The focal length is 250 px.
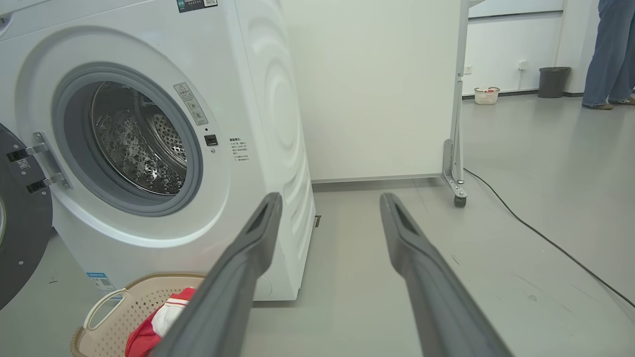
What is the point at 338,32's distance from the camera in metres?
1.010

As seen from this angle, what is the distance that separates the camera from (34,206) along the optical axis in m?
0.531

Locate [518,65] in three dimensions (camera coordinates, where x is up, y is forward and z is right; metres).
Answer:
(1.379, 3.057, 2.429)

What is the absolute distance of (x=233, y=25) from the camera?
45.0cm

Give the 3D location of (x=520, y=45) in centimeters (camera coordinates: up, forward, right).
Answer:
(157.7, 297.4, 238.1)

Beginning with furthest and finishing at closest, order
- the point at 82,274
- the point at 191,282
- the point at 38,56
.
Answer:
the point at 82,274 > the point at 191,282 > the point at 38,56

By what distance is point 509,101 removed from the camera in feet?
9.536

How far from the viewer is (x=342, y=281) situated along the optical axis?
77.1cm

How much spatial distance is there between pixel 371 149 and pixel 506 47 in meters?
3.059

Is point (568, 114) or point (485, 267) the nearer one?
point (485, 267)

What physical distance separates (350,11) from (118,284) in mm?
1212

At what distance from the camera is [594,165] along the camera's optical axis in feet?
3.991

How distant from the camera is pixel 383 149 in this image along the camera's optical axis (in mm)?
1177

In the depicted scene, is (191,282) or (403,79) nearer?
(191,282)

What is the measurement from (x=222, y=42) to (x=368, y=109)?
0.771m

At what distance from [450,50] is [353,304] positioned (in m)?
0.983

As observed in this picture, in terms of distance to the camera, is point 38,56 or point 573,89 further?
point 573,89

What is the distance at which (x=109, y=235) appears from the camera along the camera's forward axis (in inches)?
25.03

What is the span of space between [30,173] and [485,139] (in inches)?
89.25

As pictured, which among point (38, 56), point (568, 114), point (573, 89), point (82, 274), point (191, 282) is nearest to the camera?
point (38, 56)

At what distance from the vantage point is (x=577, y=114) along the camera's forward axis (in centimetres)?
210.1

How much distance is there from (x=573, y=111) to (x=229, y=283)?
10.600 feet

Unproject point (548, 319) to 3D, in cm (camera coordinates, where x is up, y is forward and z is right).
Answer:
(-34.2, 56.3, 56.4)
